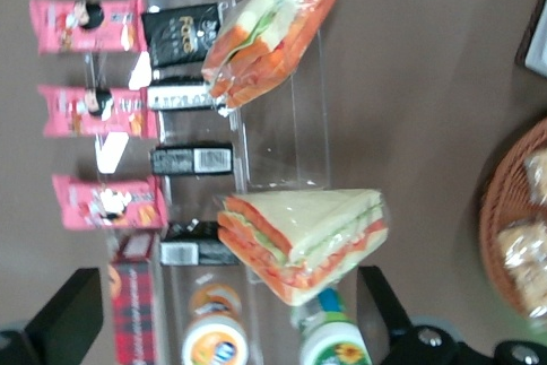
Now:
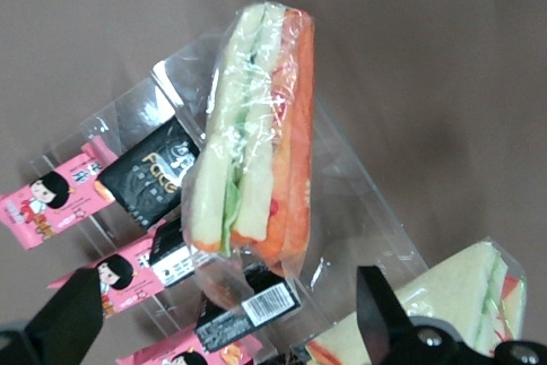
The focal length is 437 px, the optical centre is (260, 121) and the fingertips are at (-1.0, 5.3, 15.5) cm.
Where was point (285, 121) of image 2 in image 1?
[307, 11]
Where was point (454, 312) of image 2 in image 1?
[332, 206]
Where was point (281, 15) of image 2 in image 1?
out of view
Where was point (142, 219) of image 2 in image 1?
[155, 60]
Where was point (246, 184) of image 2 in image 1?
[276, 19]
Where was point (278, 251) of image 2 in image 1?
[274, 65]
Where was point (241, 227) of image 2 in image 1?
[263, 37]
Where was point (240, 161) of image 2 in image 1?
[278, 6]
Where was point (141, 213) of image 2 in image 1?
[158, 54]
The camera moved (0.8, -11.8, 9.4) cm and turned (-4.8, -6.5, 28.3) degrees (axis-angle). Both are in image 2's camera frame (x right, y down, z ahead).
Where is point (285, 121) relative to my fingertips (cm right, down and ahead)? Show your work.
In image 1: (307, 11)
Lens distortion: small
Corrected for the turn = (307, 11) rotated by (4.8, 6.5, -28.3) degrees = (288, -51)
Disparity in y = -51 - 121 = -172 px
Pixels from centre = -51 - 121 = -172 px
Depth = (focal length * move down - pixels from centre * move ahead) / disparity = (437 * (-11.8) - (-172) * 9.4) / (-172) = (-5156.6 - (-1616.8)) / (-172) = -3539.8 / (-172) = 20.6 cm
Right of the camera = (x - centre x) * depth / focal length = (285 - 260) * 20.6 / 437 = 1.2 cm
Down from the camera = (y - centre y) * depth / focal length = (121 - 121) * 20.6 / 437 = 0.0 cm
Offset = (right, down, depth) - fingertips = (1.2, 0.0, 20.6) - (-1.0, 5.3, 15.5) = (2.2, -5.3, 5.1) cm
Between the fingers? no
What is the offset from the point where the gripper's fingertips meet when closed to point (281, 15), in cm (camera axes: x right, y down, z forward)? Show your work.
In image 1: out of view, so can't triangulate
Depth ~ 24.2 cm
Right of the camera = (x - centre x) * depth / focal length = (281 - 260) * 24.2 / 437 = 1.2 cm
Down from the camera = (y - centre y) * depth / focal length = (15 - 121) * 24.2 / 437 = -5.9 cm
Offset = (right, down, depth) - fingertips = (1.2, -5.9, 24.2) - (-1.0, 5.3, 15.5) = (2.2, -11.2, 8.7) cm
Between the fingers? no
